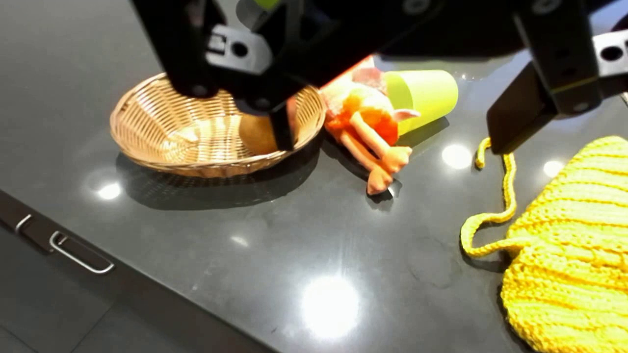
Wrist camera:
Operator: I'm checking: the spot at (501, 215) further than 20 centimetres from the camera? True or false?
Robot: True
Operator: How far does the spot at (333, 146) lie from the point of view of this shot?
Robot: Approximately 39.7 centimetres
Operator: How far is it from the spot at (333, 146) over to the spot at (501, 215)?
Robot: Approximately 18.2 centimetres
